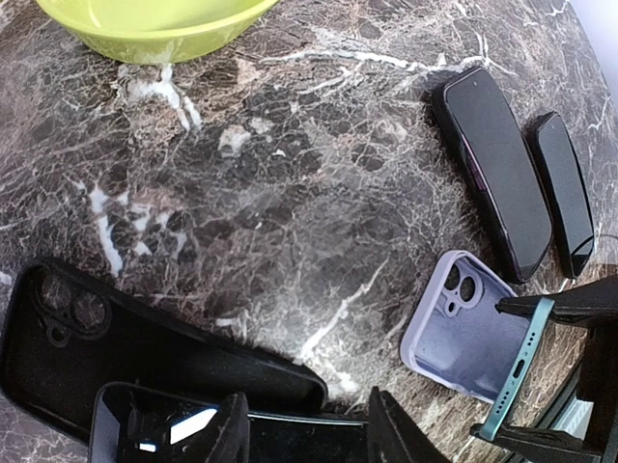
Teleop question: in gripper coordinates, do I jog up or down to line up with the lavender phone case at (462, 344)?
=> down
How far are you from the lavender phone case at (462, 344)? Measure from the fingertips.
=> 0.139m
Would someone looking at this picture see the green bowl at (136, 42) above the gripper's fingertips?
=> yes
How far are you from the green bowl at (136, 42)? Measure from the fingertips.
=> 0.129m
